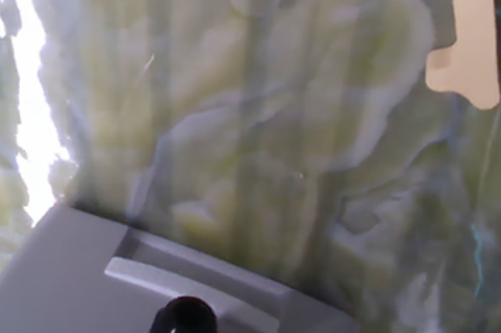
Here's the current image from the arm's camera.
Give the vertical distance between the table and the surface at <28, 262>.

About 6.2 cm

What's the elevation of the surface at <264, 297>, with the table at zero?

About 1.6 cm

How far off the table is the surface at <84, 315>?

About 7.9 cm

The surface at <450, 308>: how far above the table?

About 0.0 cm

